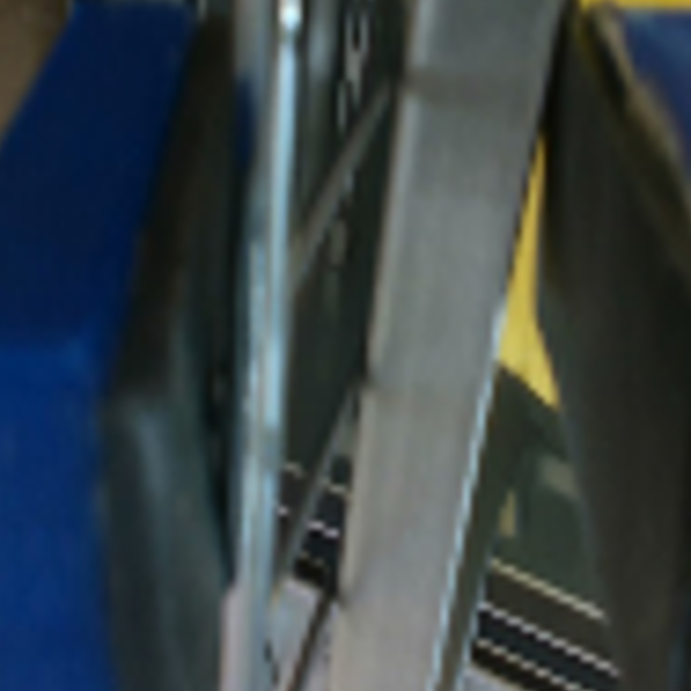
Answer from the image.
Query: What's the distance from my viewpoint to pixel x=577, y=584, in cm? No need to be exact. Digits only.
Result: 26
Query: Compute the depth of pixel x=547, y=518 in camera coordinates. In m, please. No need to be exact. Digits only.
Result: 0.27
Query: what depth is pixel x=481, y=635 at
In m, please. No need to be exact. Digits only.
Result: 0.26
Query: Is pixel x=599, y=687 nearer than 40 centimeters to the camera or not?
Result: yes
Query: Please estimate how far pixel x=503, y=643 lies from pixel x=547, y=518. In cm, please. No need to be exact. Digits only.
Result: 3
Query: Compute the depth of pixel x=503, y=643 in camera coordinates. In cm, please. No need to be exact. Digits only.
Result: 26
